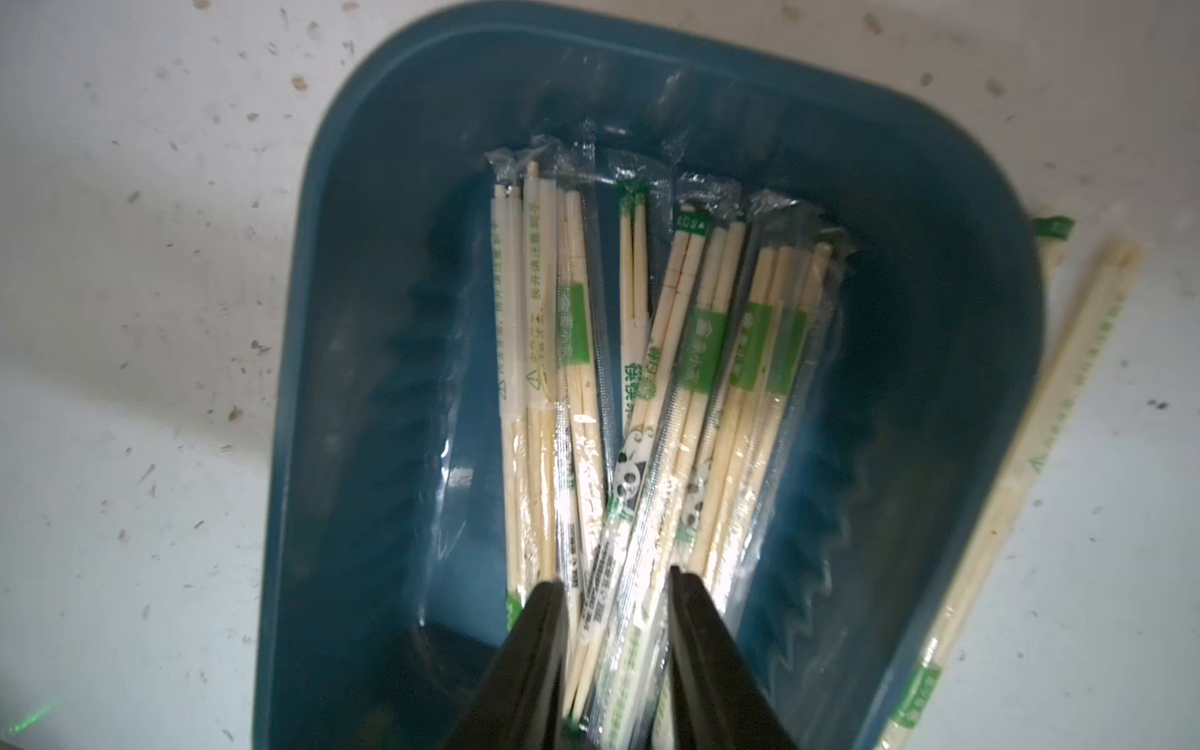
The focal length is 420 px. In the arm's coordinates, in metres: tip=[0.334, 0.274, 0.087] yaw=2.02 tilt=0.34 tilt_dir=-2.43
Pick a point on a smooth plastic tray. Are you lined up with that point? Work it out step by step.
Smooth plastic tray: pixel (385, 524)
Spot straight below the gripper: (625, 489)
Gap right in the image ≈ -0.092 m
Gap up in the image ≈ -0.013 m
Image right, in the arm's axes = (cos(yaw), sin(yaw)) = (cos(2.02), sin(2.02)) = (-0.434, 0.901)
Image up, in the arm's axes = (-sin(yaw), cos(yaw)) = (-0.901, -0.434)
Move = gap right * image right + gap up * image up = -0.092 * (-0.434, 0.901) + (-0.013) * (-0.901, -0.434) = (0.052, -0.077) m
Goal = tip + move = (0.334, 0.274) + (0.052, -0.077) = (0.386, 0.197) m
Length of the move = sqrt(0.052^2 + (-0.077)^2) = 0.093 m
Lined up (within 0.02 m)? 0.093 >= 0.02, so no
